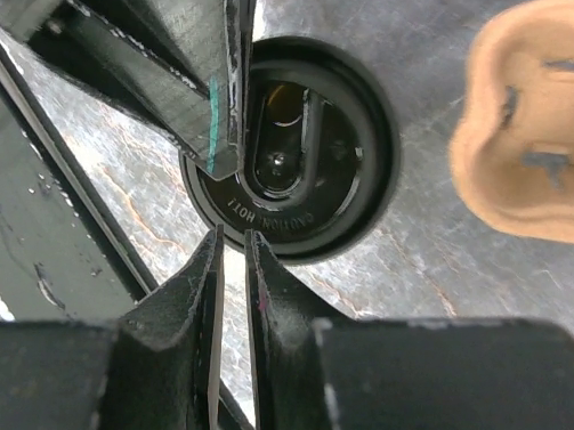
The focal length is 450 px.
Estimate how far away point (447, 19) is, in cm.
22.8
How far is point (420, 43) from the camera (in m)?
0.235
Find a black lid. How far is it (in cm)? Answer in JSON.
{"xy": [345, 148], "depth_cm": 15.5}
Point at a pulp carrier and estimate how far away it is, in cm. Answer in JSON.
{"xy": [533, 126], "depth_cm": 22.4}
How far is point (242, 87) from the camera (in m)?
0.134
